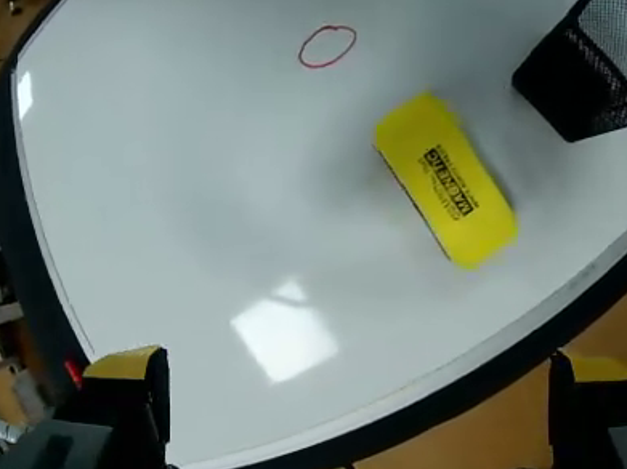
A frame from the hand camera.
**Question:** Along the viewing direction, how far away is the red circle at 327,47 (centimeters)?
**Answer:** The depth is 22.2 centimeters.

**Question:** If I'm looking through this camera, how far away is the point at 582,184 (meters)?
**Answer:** Depth: 0.194 meters.

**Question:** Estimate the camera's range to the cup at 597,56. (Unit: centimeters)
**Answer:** Its depth is about 10.5 centimeters.

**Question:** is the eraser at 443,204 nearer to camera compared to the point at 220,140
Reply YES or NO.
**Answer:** YES

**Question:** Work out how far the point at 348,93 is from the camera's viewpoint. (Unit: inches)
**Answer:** About 8.7 inches from the camera.

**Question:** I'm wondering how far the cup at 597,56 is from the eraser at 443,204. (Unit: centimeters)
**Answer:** 12.7 centimeters or so.

